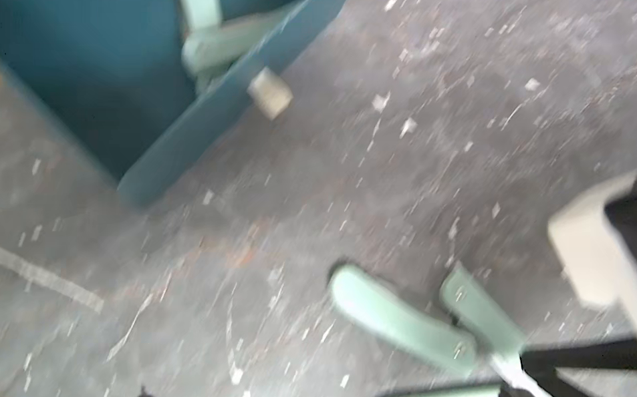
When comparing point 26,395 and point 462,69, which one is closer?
point 26,395

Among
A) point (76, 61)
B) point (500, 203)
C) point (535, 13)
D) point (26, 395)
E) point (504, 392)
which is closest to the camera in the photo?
point (504, 392)

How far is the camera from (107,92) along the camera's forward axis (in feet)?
0.862

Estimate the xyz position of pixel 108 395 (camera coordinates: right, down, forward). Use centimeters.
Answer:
(-10.6, 9.3, 23.7)

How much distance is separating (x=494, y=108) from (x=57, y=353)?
304 millimetres

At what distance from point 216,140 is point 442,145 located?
0.150 metres

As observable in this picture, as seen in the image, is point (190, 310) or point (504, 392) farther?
point (190, 310)

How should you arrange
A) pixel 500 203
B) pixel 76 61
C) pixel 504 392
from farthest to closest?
pixel 500 203
pixel 76 61
pixel 504 392

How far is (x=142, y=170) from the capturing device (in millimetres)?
206

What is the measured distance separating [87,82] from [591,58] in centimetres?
36.6

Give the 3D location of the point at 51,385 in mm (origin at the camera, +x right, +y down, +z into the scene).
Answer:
(-132, 86, 233)

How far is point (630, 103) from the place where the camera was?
34.7 cm

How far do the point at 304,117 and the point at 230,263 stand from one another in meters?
0.097

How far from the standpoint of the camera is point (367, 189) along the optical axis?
0.286m

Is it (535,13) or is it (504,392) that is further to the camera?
(535,13)

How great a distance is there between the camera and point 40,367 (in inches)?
9.19

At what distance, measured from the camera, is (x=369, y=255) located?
0.278 meters

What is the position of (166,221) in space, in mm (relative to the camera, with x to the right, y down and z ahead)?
(-86, 12, 259)

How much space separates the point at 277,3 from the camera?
0.297 meters

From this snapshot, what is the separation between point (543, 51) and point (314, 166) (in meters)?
0.206

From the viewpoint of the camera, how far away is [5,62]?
25.3 cm

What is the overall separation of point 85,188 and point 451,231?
221mm

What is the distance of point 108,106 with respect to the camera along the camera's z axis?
0.262 meters
